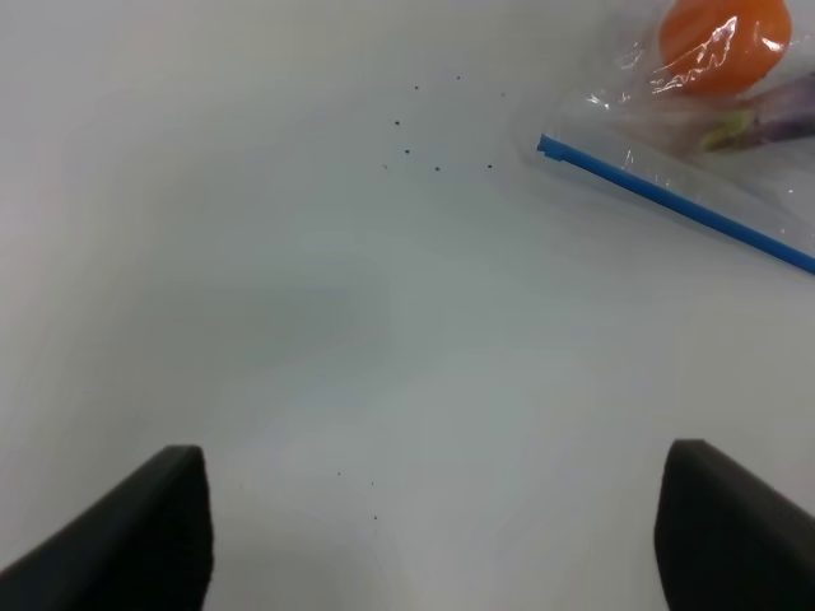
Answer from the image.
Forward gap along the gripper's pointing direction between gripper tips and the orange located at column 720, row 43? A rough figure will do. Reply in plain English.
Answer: Depth-wise, along the approach, the orange located at column 720, row 43 lies in front of the fingers by 29 cm.
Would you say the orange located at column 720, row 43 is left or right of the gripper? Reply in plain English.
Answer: Relative to the end effector, the orange located at column 720, row 43 falls on the right.
